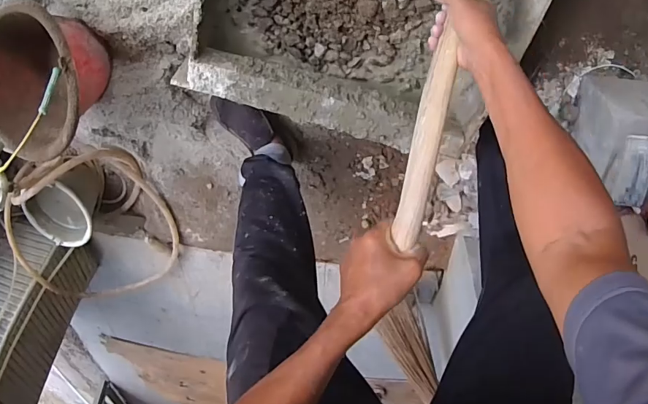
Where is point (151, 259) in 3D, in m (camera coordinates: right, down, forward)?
(-0.586, 0.203, 1.442)

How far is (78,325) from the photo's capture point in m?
1.93

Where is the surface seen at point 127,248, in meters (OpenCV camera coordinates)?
(-0.670, 0.172, 1.424)

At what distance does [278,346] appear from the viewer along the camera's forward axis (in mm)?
576

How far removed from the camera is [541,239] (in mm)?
372

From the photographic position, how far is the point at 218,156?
111.0 centimetres

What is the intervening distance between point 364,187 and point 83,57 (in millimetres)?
744

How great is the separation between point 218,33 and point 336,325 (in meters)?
0.51

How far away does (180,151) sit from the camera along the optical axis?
110.5cm

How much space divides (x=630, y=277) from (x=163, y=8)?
76.4cm

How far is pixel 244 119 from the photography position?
936 millimetres

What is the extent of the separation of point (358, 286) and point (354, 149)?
2.090 feet

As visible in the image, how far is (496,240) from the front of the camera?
0.64 metres

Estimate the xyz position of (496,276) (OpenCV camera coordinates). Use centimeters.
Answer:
(24.1, 11.0, 59.8)

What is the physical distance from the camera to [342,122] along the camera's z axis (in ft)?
2.26

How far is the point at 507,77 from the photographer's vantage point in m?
0.44

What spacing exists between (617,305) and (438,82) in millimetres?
345
